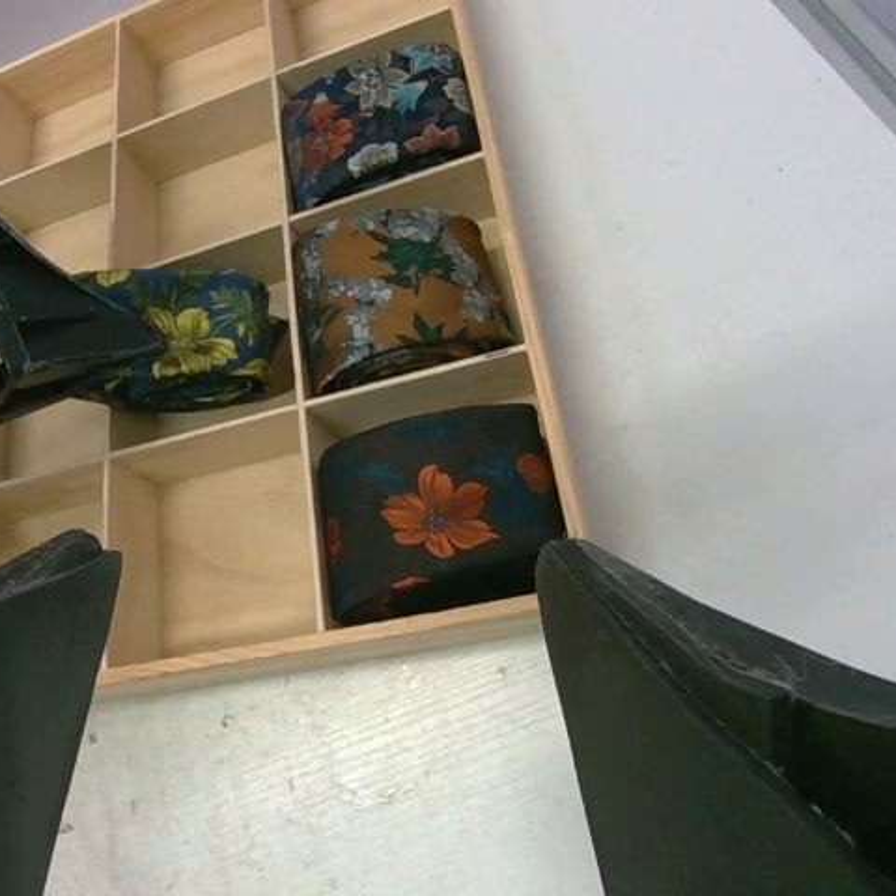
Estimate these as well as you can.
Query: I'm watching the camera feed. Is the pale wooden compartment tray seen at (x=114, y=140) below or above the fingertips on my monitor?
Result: Above
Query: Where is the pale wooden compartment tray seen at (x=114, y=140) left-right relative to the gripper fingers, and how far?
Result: Left: 0.134 m
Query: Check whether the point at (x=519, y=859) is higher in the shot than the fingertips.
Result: No
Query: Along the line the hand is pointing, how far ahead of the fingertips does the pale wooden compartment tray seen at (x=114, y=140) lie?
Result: 0.385 m
